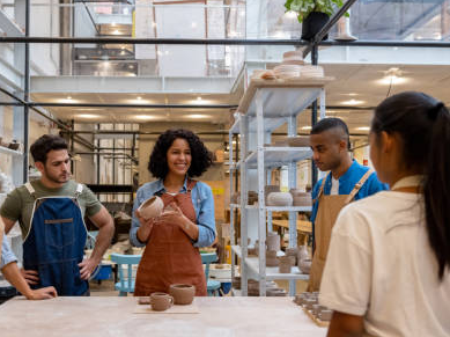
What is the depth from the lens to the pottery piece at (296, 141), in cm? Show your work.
Edge pixels: (286, 141), (310, 141)
Physical size across the view ≈ 15.6 cm
Size in pixels = 310 - 286 = 24 px
Focal length ≈ 450 px
Depth = focal length * physical size / size in pixels = 450 * 15.6 / 24 = 292.5 cm
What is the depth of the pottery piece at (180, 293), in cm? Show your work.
Edge pixels: (168, 293), (195, 293)
Physical size across the view ≈ 12.8 cm
Size in pixels = 195 - 168 = 27 px
Depth = focal length * physical size / size in pixels = 450 * 12.8 / 27 = 213.3 cm
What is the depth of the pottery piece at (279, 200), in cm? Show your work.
Edge pixels: (266, 199), (293, 199)
Physical size across the view ≈ 18.2 cm
Size in pixels = 293 - 266 = 27 px
Depth = focal length * physical size / size in pixels = 450 * 18.2 / 27 = 303.3 cm
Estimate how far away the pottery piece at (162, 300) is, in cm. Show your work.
Edge pixels: (149, 302), (173, 302)
Physical size across the view ≈ 10.3 cm
Size in pixels = 173 - 149 = 24 px
Depth = focal length * physical size / size in pixels = 450 * 10.3 / 24 = 193.1 cm
